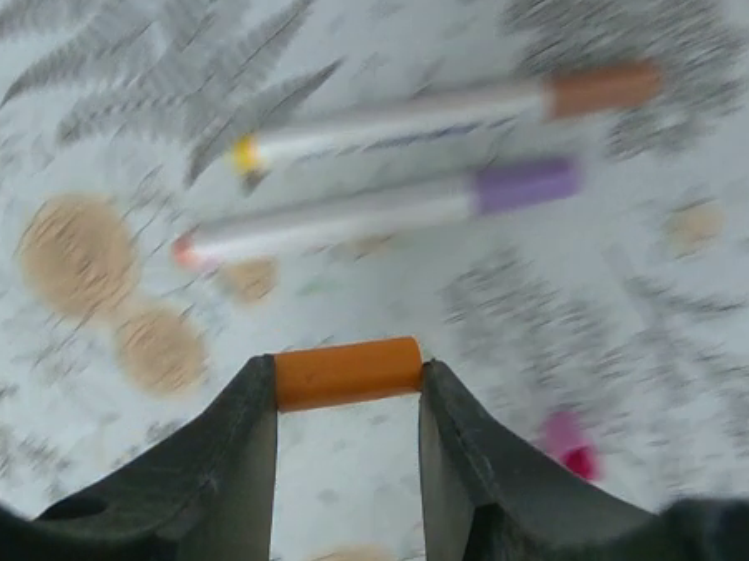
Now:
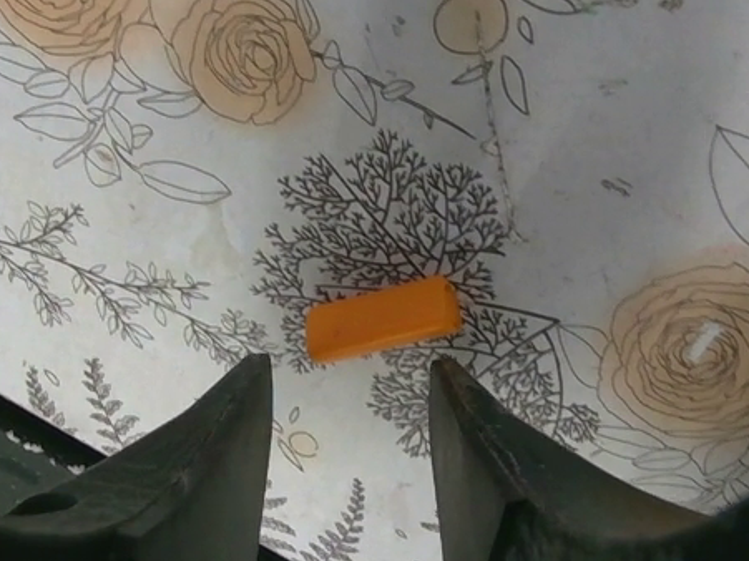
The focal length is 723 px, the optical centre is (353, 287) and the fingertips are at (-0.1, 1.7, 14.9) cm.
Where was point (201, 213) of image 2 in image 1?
[93, 423]
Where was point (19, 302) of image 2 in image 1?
out of view
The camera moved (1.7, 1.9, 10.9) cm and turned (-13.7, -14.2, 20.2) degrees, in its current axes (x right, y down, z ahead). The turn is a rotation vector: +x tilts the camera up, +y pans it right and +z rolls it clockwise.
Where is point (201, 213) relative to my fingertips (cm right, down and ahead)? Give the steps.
Same point in image 1: (93, 423)
Lens distortion: small
Corrected for the turn = (93, 423) rotated by (13.7, 14.2, -20.2) degrees = (312, 294)
Parallax in x = 312 - 201 = 111 px
Pixels from centre = 312 - 353 = -41 px
Depth = (focal length · move right - pixels from centre · move ahead) / parallax = (723 · 1.7 - (-41) · 10.9) / 111 = (1229.1 - (-446.9)) / 111 = 1676 / 111 = 15.1 cm
Right of the camera = (x - centre x) · depth / focal length = (201 - 353) · 15.1 / 723 = -3.2 cm
Down from the camera = (y - centre y) · depth / focal length = (213 - 287) · 15.1 / 723 = -1.5 cm
From the fingertips = (right, down, depth) - fingertips = (-3.2, -1.5, 15.1) - (-0.1, 1.7, 14.9) = (-3.1, -3.2, 0.2) cm
Would closing now pinch that exact spot? no
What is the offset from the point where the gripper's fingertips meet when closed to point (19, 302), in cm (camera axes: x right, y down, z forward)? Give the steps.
Same point in image 1: out of view, so can't triangulate
Depth ≈ 17.6 cm
Right of the camera = (x - centre x) · depth / focal length = (19 - 353) · 17.6 / 723 = -8.1 cm
Down from the camera = (y - centre y) · depth / focal length = (302 - 287) · 17.6 / 723 = 0.4 cm
From the fingertips = (right, down, depth) - fingertips = (-8.1, 0.4, 17.6) - (-0.1, 1.7, 14.9) = (-8.0, -1.3, 2.7) cm
Would closing now pinch that exact spot? no
